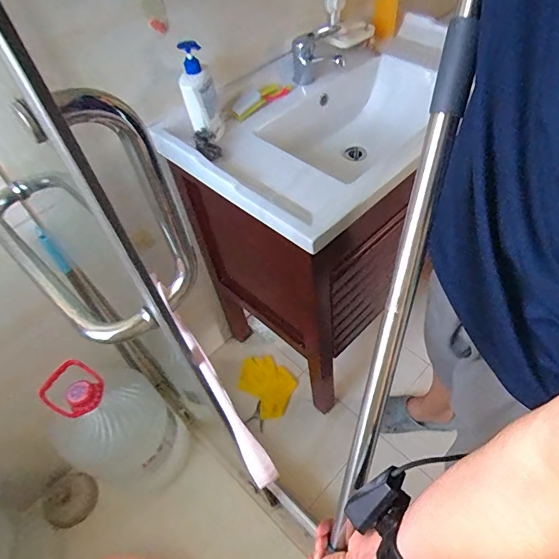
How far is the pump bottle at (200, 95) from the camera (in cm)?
89.6
